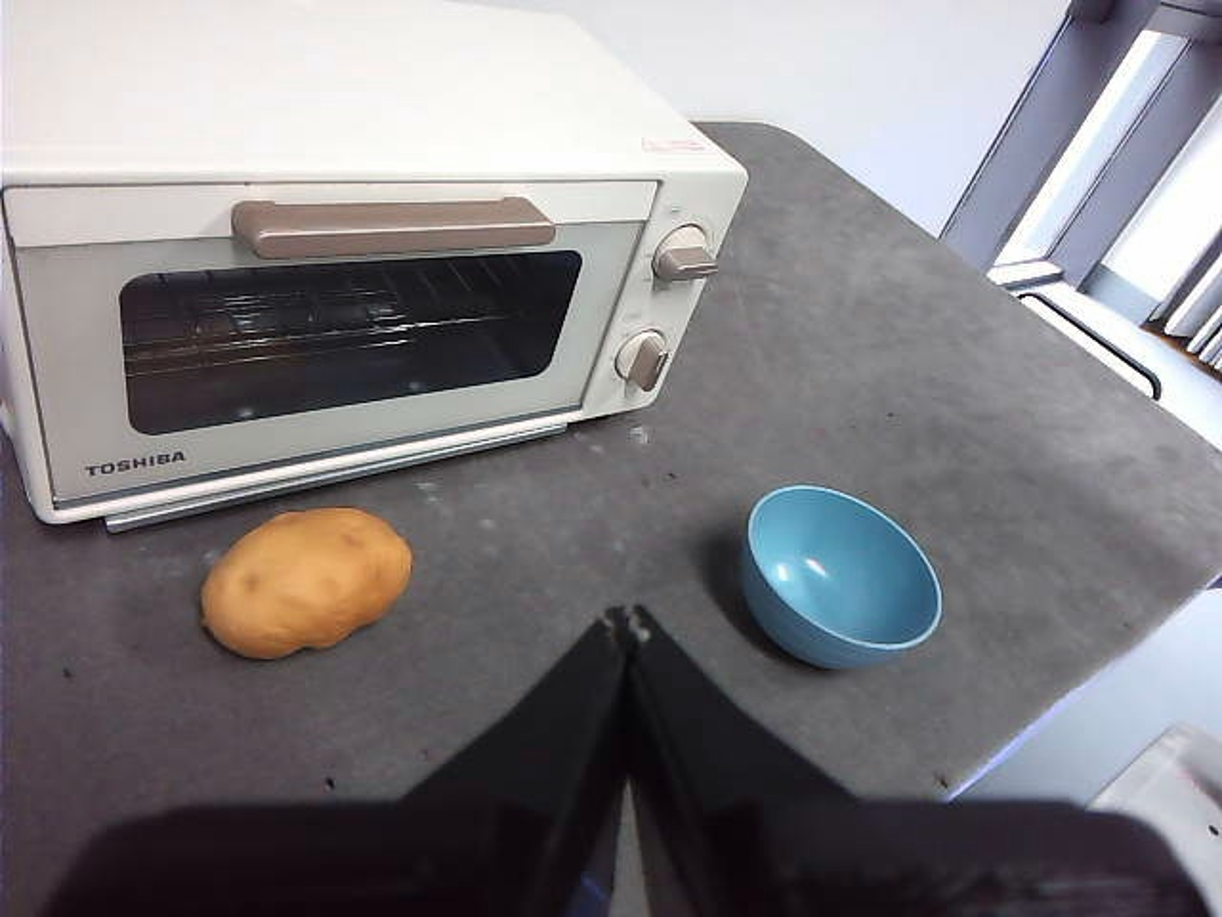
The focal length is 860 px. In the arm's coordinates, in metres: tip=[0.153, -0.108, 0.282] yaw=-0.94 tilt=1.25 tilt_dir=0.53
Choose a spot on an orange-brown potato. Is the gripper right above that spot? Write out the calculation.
Orange-brown potato: pixel (308, 579)
Going straight down, the gripper lands: below the image
Error right in the image ≈ -0.085 m
Error up in the image ≈ 0.189 m
Image right, in the arm's axes = (cos(yaw), sin(yaw)) = (cos(-0.94), sin(-0.94)) = (0.590, -0.808)
Image up, in the arm's axes = (-sin(yaw), cos(yaw)) = (0.808, 0.590)
Move = error right × image right + error up × image up = -0.085 × (0.590, -0.808) + 0.189 × (0.808, 0.590) = (0.103, 0.180) m
Target = tip + move = (0.153, -0.108) + (0.103, 0.180) = (0.256, 0.072) m
Distance to move = √(0.103² + 0.180²) = 0.207 m
Lined up (within 0.02 m)? 0.207 ≥ 0.02, so no
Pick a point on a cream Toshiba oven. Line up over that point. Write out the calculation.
Cream Toshiba oven: pixel (346, 287)
Going straight down, the gripper lands: below the image
Error right in the image ≈ -0.097 m
Error up in the image ≈ 0.285 m
Image right, in the arm's axes = (cos(yaw), sin(yaw)) = (cos(-0.94), sin(-0.94)) = (0.590, -0.808)
Image up, in the arm's axes = (-sin(yaw), cos(yaw)) = (0.808, 0.590)
Move = error right × image right + error up × image up = -0.097 × (0.590, -0.808) + 0.285 × (0.808, 0.590) = (0.173, 0.247) m
Target = tip + move = (0.153, -0.108) + (0.173, 0.247) = (0.326, 0.139) m
Distance to move = √(0.173² + 0.247²) = 0.302 m
Lined up before the move (within 0.02 m)? 0.302 ≥ 0.02, so no
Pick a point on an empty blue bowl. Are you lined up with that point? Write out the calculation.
Empty blue bowl: pixel (841, 575)
Going straight down, the gripper lands: below the image
Error right in the image ≈ 0.216 m
Error up in the image ≈ 0.298 m
Image right, in the arm's axes = (cos(yaw), sin(yaw)) = (cos(-0.94), sin(-0.94)) = (0.590, -0.808)
Image up, in the arm's axes = (-sin(yaw), cos(yaw)) = (0.808, 0.590)
Move = error right × image right + error up × image up = 0.216 × (0.590, -0.808) + 0.298 × (0.808, 0.590) = (0.368, 0.001) m
Target = tip + move = (0.153, -0.108) + (0.368, 0.001) = (0.521, -0.107) m
Distance to move = √(0.368² + 0.001²) = 0.368 m
Lined up (within 0.02 m)? 0.368 ≥ 0.02, so no
